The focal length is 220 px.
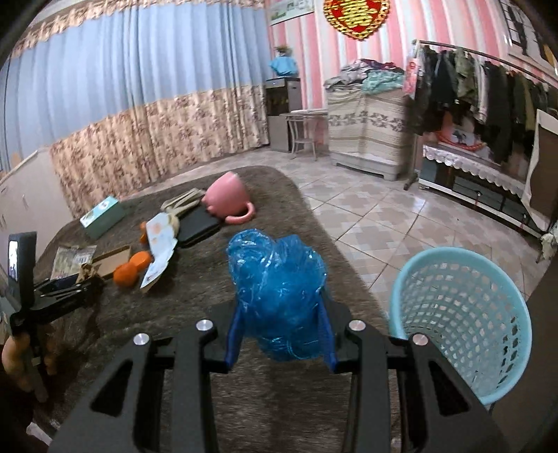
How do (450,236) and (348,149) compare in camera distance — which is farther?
(348,149)

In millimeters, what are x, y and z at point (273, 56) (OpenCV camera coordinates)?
(-77, -2421, 2372)

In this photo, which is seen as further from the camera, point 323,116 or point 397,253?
point 323,116

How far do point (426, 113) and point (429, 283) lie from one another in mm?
1545

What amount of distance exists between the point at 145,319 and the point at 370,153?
2007 mm

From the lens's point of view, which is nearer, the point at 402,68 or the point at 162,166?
the point at 402,68

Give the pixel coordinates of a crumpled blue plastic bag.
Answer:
(275,289)

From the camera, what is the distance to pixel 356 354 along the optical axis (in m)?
0.062

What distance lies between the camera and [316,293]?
0.103 metres

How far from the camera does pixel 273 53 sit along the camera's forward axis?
2.349 meters

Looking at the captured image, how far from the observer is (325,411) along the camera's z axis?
127mm

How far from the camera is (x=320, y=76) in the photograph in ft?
7.105

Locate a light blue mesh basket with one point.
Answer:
[461, 324]

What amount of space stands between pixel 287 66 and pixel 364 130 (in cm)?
145.8

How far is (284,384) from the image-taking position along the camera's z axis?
0.502 ft

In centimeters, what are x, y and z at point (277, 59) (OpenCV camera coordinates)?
(-2.0, -217.9, 220.1)

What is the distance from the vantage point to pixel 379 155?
171.7 centimetres

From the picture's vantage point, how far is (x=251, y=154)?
2775mm

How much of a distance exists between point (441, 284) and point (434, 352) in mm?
330
